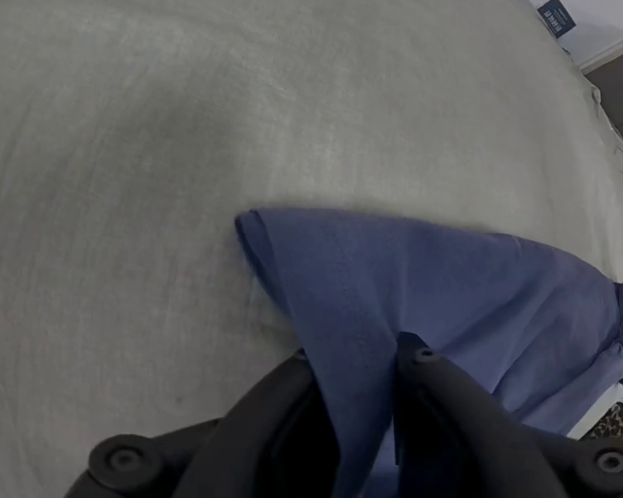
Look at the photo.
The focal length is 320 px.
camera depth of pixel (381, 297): 11.2 cm
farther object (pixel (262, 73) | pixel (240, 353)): Pixel (262, 73)
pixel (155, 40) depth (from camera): 9.8 cm
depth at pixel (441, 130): 17.4 cm
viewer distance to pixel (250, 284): 10.5 cm
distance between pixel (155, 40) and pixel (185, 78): 2.3 cm
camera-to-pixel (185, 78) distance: 10.3 cm
